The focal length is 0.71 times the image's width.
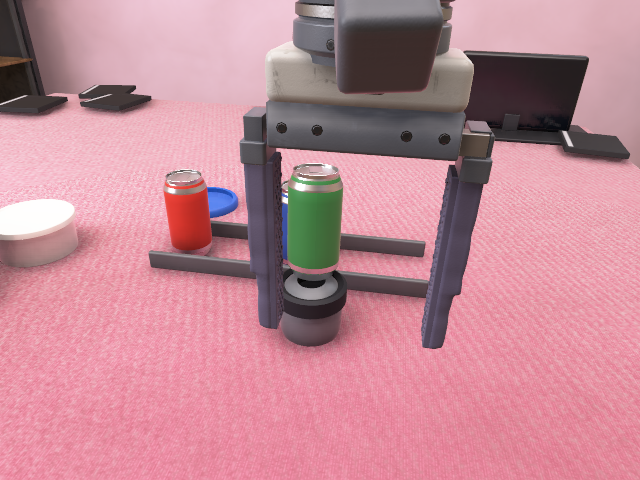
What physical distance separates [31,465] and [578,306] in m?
0.615

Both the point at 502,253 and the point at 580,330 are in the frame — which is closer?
the point at 580,330

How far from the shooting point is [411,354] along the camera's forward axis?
50.6cm

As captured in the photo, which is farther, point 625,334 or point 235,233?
point 235,233

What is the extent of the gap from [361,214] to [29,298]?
0.510 metres

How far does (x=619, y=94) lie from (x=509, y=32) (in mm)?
537

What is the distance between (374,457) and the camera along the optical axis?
0.394m

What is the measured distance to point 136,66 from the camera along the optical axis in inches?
86.49

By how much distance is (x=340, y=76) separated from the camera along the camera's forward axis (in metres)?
0.115

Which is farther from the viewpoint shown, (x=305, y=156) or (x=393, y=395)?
(x=305, y=156)

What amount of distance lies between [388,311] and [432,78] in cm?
42.6

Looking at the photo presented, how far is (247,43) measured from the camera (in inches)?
81.39

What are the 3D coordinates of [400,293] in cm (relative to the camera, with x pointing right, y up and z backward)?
(10.4, -6.9, -59.8)

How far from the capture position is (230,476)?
37.6 cm

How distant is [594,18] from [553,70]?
89.1cm

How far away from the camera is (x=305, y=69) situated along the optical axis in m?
0.181

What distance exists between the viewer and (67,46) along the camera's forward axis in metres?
2.203

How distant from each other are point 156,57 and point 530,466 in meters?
2.264

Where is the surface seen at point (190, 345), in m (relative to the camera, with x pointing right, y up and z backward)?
(-0.143, -0.117, -0.509)

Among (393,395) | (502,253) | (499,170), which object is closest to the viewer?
(393,395)

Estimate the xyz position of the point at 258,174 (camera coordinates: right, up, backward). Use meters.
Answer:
(-0.029, 0.031, -0.217)

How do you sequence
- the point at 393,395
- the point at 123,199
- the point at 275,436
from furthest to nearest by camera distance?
the point at 123,199
the point at 393,395
the point at 275,436

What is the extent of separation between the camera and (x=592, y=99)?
76.97 inches
